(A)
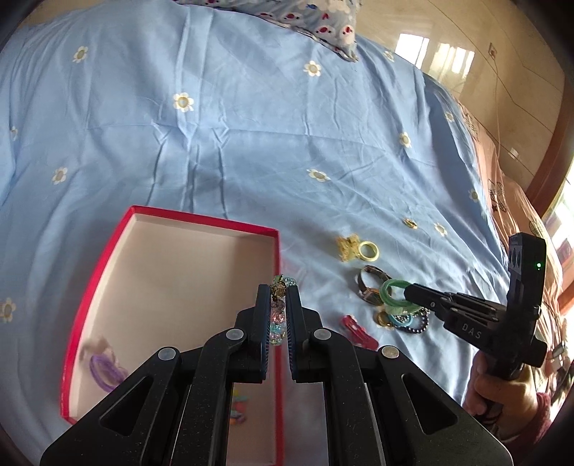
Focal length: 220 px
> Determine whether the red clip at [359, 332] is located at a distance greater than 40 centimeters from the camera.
nope
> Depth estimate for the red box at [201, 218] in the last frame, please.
Looks like 28.0 centimeters.
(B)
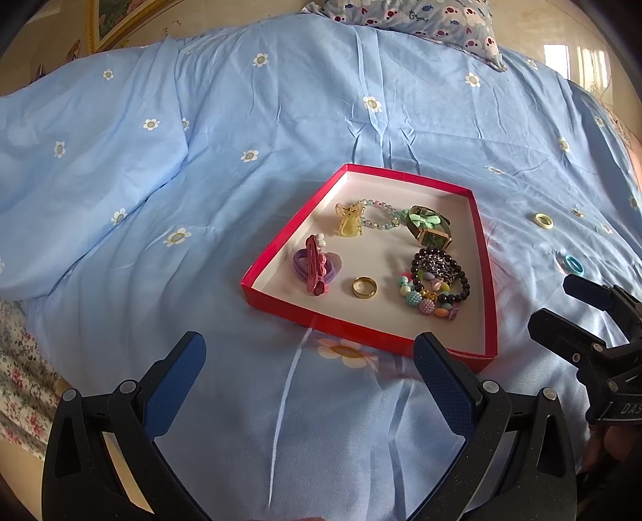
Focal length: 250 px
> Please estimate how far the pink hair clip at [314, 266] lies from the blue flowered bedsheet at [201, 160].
approx 57.2 centimeters
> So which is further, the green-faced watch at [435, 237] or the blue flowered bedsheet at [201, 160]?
Farther: the blue flowered bedsheet
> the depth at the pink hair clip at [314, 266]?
22.4 centimeters from the camera.
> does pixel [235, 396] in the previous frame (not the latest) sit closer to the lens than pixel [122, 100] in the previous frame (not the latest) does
yep
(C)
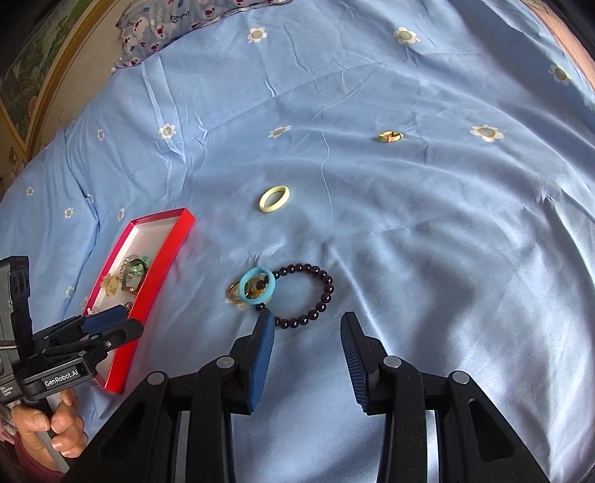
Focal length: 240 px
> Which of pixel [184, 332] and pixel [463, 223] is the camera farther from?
Pixel [184, 332], by depth.
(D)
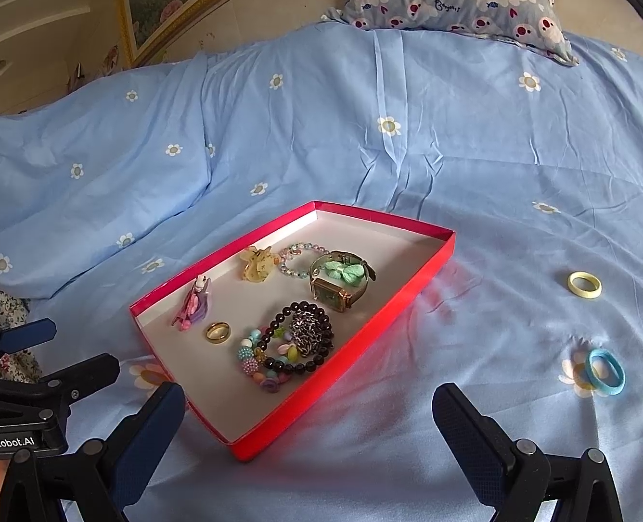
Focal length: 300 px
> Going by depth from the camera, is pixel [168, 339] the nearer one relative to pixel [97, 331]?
yep
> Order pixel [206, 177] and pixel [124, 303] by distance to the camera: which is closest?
Pixel [124, 303].
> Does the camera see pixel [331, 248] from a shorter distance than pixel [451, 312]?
nope
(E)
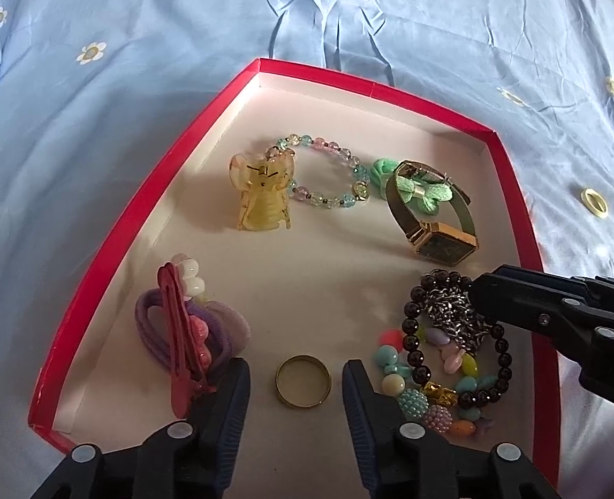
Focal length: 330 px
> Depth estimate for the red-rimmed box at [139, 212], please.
Its depth is about 14.0 centimeters.
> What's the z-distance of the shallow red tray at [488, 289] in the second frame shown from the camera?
Roughly 18.4 centimeters.
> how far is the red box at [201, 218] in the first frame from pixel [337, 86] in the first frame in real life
Roughly 47.9 centimeters.
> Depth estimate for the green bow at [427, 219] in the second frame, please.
That's 27.5 centimeters.
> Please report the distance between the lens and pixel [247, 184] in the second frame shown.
It's roughly 45.4 centimeters from the lens.
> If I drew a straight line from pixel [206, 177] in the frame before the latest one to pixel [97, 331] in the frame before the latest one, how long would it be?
Roughly 59.3 centimeters in a straight line.
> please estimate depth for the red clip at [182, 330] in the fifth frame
About 11.0 centimeters.
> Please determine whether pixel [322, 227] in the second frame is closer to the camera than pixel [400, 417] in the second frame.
nope
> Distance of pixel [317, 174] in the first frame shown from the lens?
I'd say 45.0 centimeters.
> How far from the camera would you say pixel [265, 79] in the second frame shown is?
Pixel [265, 79] in the second frame shown sits about 51.7 centimeters away.
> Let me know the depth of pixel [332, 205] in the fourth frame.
That's 40.5 centimeters.
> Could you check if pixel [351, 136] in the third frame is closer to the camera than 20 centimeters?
nope
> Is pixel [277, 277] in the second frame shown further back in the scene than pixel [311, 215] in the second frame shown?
nope
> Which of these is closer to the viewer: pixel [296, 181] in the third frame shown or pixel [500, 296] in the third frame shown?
Pixel [500, 296] in the third frame shown is nearer the lens.
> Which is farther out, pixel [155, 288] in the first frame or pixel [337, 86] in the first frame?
Farther: pixel [337, 86] in the first frame
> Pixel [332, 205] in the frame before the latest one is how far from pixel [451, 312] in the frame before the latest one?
That's roughly 23.4 centimeters.
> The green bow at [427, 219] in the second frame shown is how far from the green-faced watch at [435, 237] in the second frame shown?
It comes to 3.9 centimeters.
